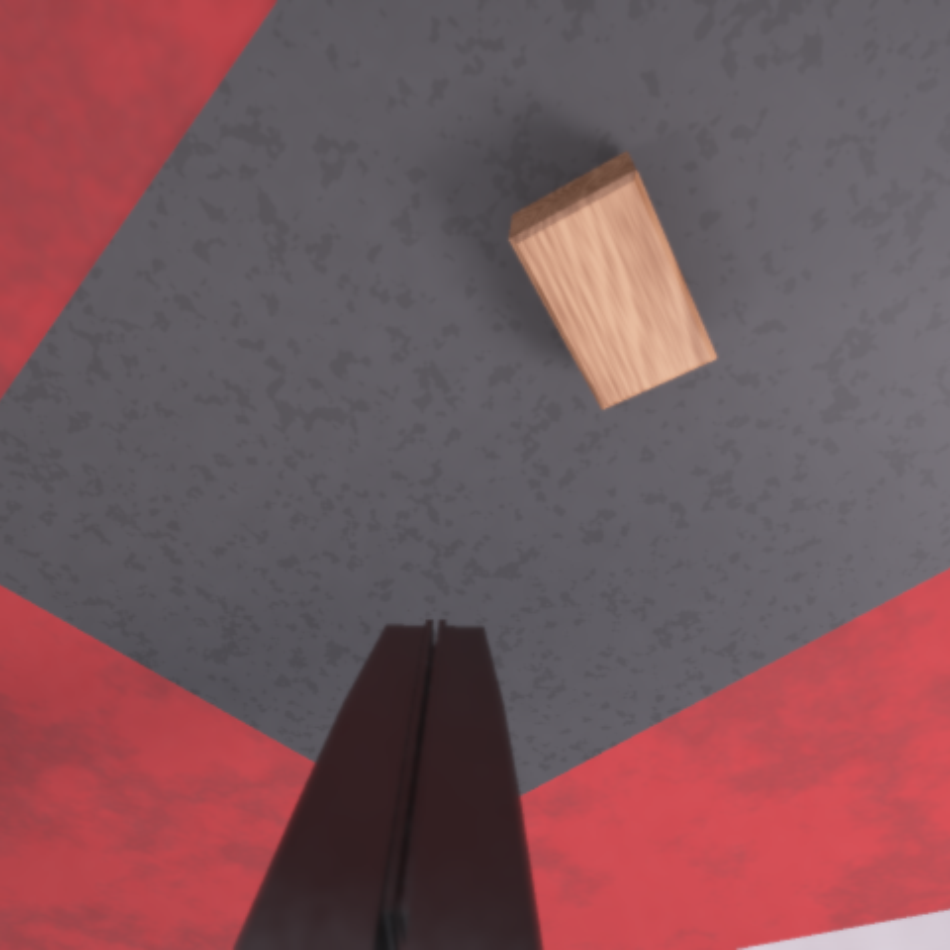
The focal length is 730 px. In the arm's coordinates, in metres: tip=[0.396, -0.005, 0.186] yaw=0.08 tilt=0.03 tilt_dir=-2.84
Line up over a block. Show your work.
Block: at (612, 282)
Spot straight below the gripper: (488, 341)
Gap right in the image ≈ 0.029 m
Gap up in the image ≈ 0.026 m
Image right, in the arm's axes = (cos(yaw), sin(yaw)) = (cos(0.08), sin(0.08)) = (0.997, 0.080)
Image up, in the arm's axes = (-sin(yaw), cos(yaw)) = (-0.080, 0.997)
Move = gap right × image right + gap up × image up = 0.029 × (0.997, 0.080) + 0.026 × (-0.080, 0.997) = (0.027, 0.028) m
New position = tip + move = (0.396, -0.005) + (0.027, 0.028) = (0.423, 0.023) m
Length of the move = √(0.027² + 0.028²) = 0.039 m
Lined up already (within 0.02 m)? 0.039 ≥ 0.02, so no
